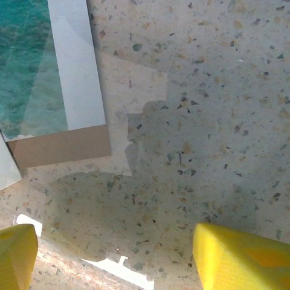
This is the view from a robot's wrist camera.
- hmm, the plain brown board at (62,148)... left of my hand or right? Tell me briefly.
- Looks like left.
- What vertical correction in the tool frame aligns the tool tip with the plain brown board at (62,148)? Tell me briefly.
- 2.7cm up relative to the gripper axis.
- How far does the arm still need to advance before the fingertips are even with the plain brown board at (62,148)? Tell me briefly.
- About 2.2cm along the axis.
